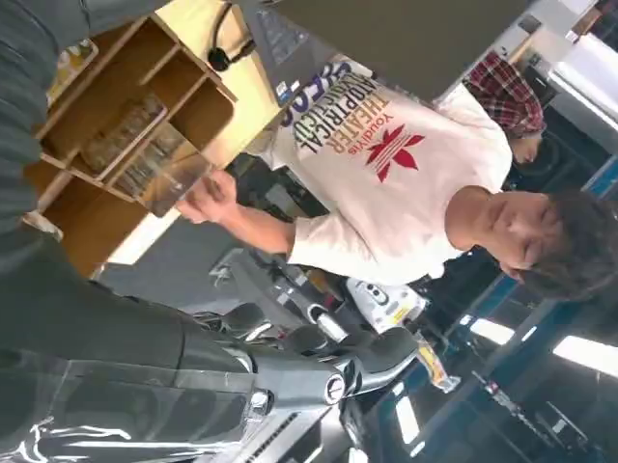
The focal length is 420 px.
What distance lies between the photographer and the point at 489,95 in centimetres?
231.2

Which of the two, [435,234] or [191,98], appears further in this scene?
[435,234]

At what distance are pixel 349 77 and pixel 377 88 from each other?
73mm

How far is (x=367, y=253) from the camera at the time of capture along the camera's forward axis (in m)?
0.95

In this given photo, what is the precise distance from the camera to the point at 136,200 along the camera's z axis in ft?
0.98

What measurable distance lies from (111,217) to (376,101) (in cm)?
77.4

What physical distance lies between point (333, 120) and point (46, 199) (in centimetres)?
77.3

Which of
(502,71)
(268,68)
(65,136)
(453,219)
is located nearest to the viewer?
(65,136)

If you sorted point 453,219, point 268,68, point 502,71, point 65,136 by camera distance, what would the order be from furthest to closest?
point 502,71 > point 453,219 > point 268,68 > point 65,136

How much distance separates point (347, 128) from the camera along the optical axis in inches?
37.96

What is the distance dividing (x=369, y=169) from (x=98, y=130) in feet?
2.49

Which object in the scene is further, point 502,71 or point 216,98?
point 502,71

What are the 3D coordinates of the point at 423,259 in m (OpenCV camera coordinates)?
(0.264, 0.066, 0.955)

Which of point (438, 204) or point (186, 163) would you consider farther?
point (438, 204)

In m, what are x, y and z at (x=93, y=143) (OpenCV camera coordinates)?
(-0.129, -0.053, 0.253)

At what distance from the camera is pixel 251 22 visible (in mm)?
459

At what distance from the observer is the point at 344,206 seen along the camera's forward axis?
3.176 ft

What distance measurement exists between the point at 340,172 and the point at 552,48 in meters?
2.69

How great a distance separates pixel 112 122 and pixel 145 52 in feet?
0.15

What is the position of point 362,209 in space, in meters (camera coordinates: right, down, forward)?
(0.124, -0.050, 0.957)

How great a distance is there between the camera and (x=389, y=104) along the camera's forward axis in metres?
0.96

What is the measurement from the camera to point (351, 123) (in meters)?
0.96

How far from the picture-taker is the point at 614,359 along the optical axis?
2.55 m
